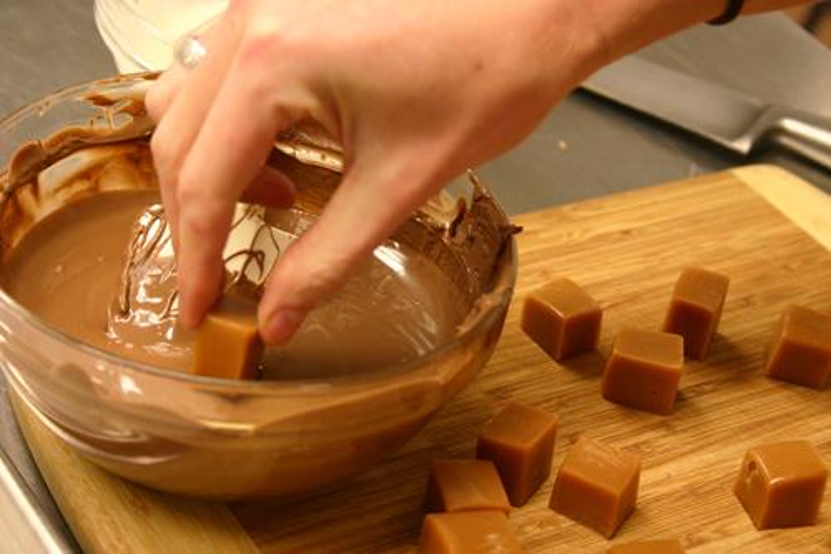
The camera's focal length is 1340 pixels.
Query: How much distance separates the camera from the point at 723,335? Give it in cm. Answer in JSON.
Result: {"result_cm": 43.6}
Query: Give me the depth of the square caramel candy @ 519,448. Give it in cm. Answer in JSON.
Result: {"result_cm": 34.9}
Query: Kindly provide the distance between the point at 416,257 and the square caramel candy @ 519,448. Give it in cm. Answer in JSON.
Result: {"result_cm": 7.4}
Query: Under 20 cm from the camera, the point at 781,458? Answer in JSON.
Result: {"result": false}
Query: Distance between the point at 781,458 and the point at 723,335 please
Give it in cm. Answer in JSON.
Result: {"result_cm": 8.2}
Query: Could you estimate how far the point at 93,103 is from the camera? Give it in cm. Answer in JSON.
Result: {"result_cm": 38.7}
